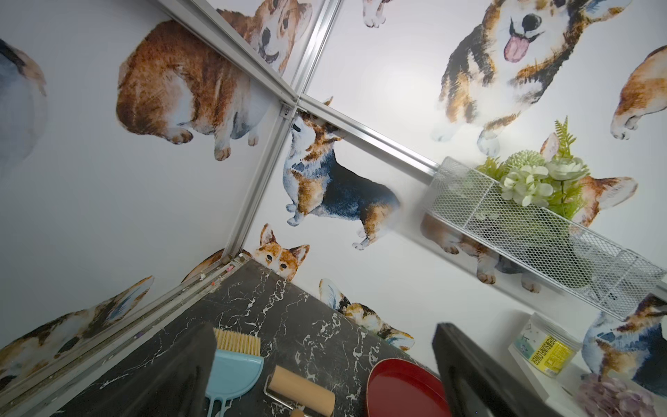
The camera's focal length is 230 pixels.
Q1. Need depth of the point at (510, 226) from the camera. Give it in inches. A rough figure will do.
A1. 17 in

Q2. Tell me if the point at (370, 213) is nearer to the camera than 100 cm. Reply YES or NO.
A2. YES

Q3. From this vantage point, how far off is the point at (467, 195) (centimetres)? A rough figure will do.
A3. 43 cm

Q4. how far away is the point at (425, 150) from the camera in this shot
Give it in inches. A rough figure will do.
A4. 22 in

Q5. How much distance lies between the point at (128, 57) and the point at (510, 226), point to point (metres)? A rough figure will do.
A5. 0.58 m

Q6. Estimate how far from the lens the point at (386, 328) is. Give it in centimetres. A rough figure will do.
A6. 62 cm

